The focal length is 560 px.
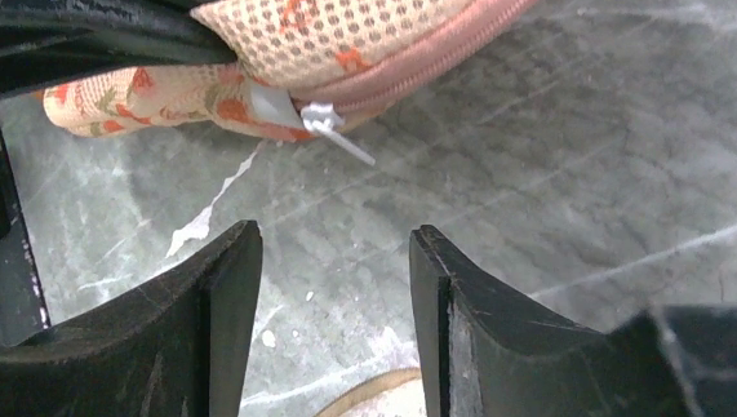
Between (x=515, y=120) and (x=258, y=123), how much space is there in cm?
11.3

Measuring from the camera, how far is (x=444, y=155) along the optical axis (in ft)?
0.775

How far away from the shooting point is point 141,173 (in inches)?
13.53

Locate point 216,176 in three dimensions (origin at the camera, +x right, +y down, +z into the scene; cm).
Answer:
(-8.4, -1.8, 30.7)

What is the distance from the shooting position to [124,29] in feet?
0.389

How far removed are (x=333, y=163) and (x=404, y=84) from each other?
152 mm

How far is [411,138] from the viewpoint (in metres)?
0.246

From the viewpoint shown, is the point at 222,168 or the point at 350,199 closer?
the point at 350,199

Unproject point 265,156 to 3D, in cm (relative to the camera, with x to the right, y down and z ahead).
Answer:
(-5.4, -2.7, 29.1)

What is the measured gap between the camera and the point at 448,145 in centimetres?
23.6

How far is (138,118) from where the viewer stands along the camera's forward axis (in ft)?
0.653

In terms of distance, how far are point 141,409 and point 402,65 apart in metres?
0.078

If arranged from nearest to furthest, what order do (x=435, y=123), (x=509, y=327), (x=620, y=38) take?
(x=509, y=327), (x=620, y=38), (x=435, y=123)

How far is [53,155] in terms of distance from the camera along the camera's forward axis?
15.97 inches

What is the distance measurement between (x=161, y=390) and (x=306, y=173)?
0.657 ft

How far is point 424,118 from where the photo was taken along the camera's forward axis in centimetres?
24.6

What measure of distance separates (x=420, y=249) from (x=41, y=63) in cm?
10.8

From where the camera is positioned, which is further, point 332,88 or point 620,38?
point 620,38

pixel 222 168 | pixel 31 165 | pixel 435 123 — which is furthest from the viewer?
pixel 31 165

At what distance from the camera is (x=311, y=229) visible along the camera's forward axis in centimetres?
26.4

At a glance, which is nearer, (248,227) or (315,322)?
(248,227)

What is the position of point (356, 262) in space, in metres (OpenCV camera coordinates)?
(-0.005, 0.023, 0.246)

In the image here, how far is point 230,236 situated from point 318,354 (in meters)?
0.130
